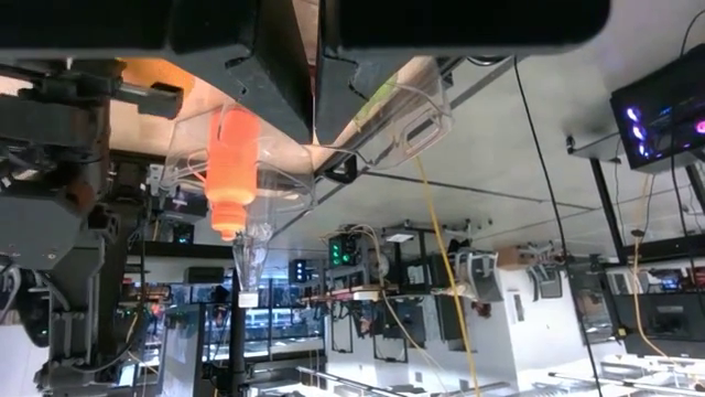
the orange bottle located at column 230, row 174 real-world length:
0.193 m
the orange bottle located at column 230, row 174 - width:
0.067 m
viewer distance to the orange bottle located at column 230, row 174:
0.500 m
